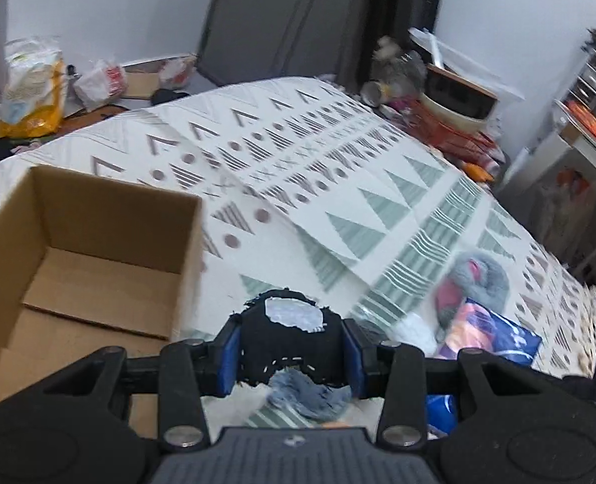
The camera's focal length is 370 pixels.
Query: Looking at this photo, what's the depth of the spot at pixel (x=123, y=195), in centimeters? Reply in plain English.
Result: The spot at pixel (x=123, y=195) is at a depth of 26.2 cm.
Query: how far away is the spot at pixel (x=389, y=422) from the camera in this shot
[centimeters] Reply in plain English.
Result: The spot at pixel (x=389, y=422) appears at a camera distance of 6.5 cm.
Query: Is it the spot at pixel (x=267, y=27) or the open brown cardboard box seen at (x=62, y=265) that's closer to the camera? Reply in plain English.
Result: Between the spot at pixel (x=267, y=27) and the open brown cardboard box seen at (x=62, y=265), the one closer to the camera is the open brown cardboard box seen at (x=62, y=265).
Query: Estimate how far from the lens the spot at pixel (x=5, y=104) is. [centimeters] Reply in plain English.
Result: In camera coordinates, the spot at pixel (x=5, y=104) has a depth of 82.8 cm.
